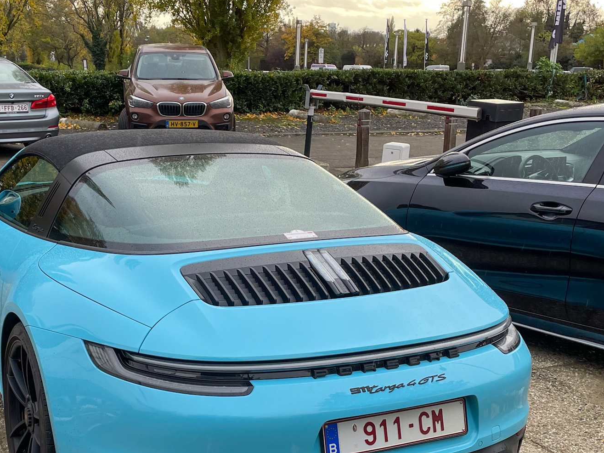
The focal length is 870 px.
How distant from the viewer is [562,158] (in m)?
5.45

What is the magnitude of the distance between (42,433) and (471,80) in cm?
2532

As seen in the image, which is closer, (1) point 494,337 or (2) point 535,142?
(1) point 494,337

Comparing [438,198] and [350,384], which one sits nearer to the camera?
[350,384]

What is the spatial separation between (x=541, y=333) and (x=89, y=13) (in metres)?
41.3

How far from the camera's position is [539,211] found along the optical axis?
5336 mm

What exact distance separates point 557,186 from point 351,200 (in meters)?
1.97

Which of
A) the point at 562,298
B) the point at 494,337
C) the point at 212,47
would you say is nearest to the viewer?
the point at 494,337

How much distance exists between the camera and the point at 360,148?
14.1m

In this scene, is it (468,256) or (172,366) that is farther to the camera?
(468,256)

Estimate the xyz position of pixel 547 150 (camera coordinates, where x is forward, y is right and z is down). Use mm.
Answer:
(5558, 1501, -459)

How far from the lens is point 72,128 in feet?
60.4

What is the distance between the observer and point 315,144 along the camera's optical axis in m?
18.4

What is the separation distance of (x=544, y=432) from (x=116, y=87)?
17671mm

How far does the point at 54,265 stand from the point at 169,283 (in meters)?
0.64

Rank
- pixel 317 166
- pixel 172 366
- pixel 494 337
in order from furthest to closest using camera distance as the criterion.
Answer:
pixel 317 166, pixel 494 337, pixel 172 366

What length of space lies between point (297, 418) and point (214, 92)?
13516 mm

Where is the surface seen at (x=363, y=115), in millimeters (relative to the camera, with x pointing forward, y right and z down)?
(14317, 973, -1778)

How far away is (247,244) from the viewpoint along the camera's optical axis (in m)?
3.24

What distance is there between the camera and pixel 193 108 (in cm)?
1523

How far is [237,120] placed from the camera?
70.2 feet

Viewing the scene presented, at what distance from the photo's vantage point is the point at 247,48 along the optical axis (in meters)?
25.8

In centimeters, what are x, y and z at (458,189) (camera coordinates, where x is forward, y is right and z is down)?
(584, 101, -24)
